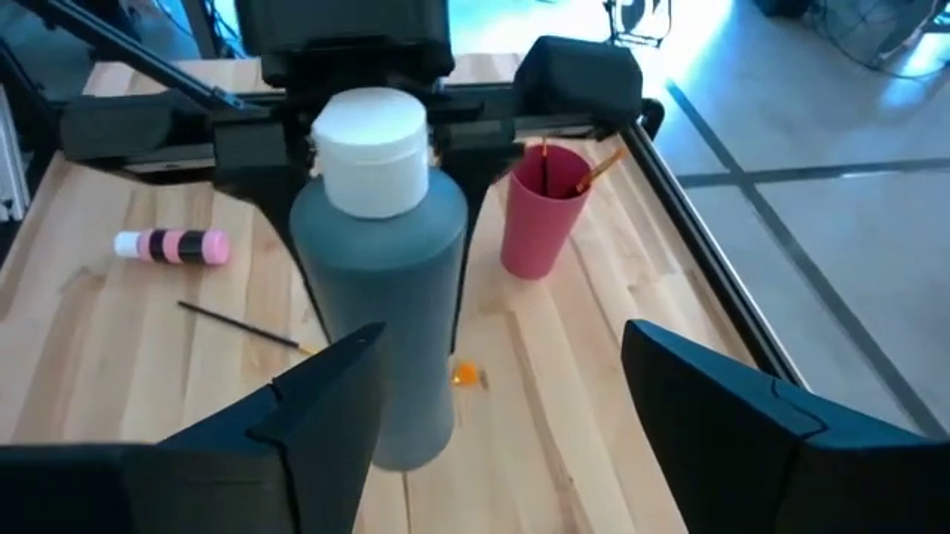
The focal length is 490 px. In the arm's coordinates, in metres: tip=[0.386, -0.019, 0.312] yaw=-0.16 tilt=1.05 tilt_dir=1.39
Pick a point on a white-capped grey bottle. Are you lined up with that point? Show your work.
White-capped grey bottle: at (380, 209)
Spot straight below the gripper: below the picture
Error right in the picture ≈ -0.033 m
Error up in the picture ≈ 0.030 m
Picture right, in the arm's axes = (cos(yaw), sin(yaw)) = (cos(-0.16), sin(-0.16)) = (0.987, -0.159)
Picture up, in the arm's axes = (-sin(yaw), cos(yaw)) = (0.159, 0.987)
Move = error right × picture right + error up × picture up = -0.033 × (0.987, -0.159) + 0.030 × (0.159, 0.987) = (-0.028, 0.035) m
Target = tip + move = (0.386, -0.019) + (-0.028, 0.035) = (0.358, 0.016) m
Length of the move = √((-0.028)² + 0.035²) = 0.045 m
Lined up (within 0.02 m)? 0.045 ≥ 0.02, so no
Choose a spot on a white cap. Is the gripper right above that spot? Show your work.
White cap: at (371, 131)
Spot straight below the gripper: below the picture
Error right in the picture ≈ -0.034 m
Error up in the picture ≈ 0.038 m
Picture right, in the arm's axes = (cos(yaw), sin(yaw)) = (cos(-0.16), sin(-0.16)) = (0.987, -0.159)
Picture up, in the arm's axes = (-sin(yaw), cos(yaw)) = (0.159, 0.987)
Move = error right × picture right + error up × picture up = -0.034 × (0.987, -0.159) + 0.038 × (0.159, 0.987) = (-0.028, 0.043) m
Target = tip + move = (0.386, -0.019) + (-0.028, 0.043) = (0.358, 0.024) m
Length of the move = √((-0.028)² + 0.043²) = 0.051 m
Lined up (within 0.02 m)? 0.051 ≥ 0.02, so no
